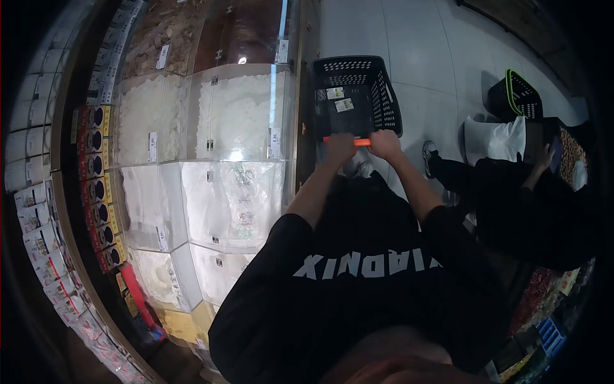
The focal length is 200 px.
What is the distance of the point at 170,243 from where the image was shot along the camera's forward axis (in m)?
0.622

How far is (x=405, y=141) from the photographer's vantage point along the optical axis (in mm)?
1338

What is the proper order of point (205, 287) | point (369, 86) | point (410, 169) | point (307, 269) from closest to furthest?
point (307, 269) < point (410, 169) < point (205, 287) < point (369, 86)

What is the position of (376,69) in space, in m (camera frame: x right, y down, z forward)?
(0.405, -0.682, 0.889)

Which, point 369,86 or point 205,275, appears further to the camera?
point 369,86

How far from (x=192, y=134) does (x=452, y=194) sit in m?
1.809

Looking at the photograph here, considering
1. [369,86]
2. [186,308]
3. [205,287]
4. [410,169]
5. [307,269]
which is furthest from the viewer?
[369,86]

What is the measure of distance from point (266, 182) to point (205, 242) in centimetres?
35.5

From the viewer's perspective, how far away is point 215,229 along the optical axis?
646 mm

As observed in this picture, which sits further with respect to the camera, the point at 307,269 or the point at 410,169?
the point at 410,169

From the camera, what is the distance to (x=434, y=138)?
125.8cm

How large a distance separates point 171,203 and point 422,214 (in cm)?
80.4

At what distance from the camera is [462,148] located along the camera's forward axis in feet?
3.876

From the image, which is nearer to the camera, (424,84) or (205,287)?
(205,287)

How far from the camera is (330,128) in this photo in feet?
4.304

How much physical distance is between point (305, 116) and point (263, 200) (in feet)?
1.629

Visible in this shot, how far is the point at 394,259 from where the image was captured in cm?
27.8

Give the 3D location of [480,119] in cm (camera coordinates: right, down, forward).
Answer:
(155.4, -63.7, 110.2)

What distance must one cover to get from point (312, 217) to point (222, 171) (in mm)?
360

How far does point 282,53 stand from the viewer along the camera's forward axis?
0.553 metres

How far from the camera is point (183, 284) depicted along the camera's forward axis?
645 mm

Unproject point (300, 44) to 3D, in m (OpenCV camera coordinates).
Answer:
(-0.015, -0.628, 0.670)

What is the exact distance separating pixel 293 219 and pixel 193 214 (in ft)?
1.642
